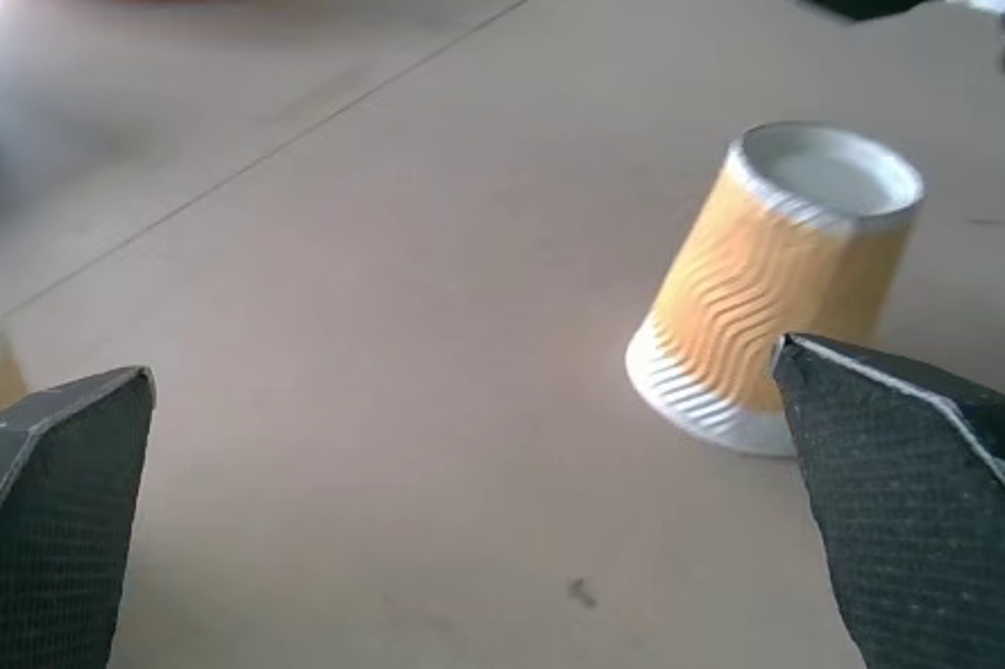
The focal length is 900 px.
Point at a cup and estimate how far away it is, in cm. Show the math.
Pixel: (795, 246)
Edge pixels: (700, 435), (856, 135)
Size in pixels = sqrt((856 - 700)^2 + (435 - 135)^2) = 338 px
Actual size ≈ 10.1 cm
Distance = focal length * actual size / size in pixels = 900 * 10.1 / 338 = 26.9 cm
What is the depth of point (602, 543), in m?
0.254
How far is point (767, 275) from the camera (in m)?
0.253
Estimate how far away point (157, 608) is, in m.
0.229
